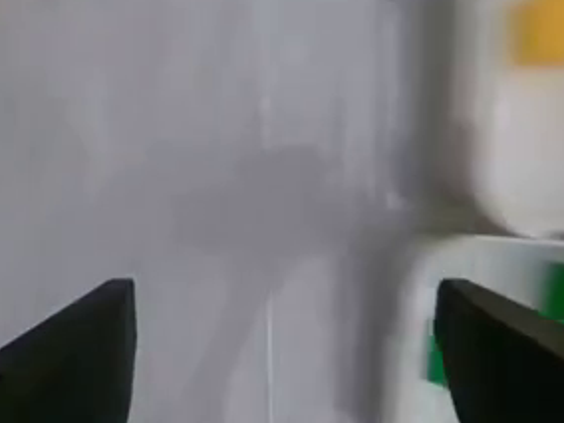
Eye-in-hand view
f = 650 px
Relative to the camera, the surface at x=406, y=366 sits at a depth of 0.31 meters.
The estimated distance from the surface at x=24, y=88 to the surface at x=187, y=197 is 0.10 meters.
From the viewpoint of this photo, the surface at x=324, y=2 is 0.31 meters away.
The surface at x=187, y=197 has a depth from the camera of 0.31 meters.
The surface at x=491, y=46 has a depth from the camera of 0.31 meters.
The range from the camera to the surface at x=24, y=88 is 0.30 meters.
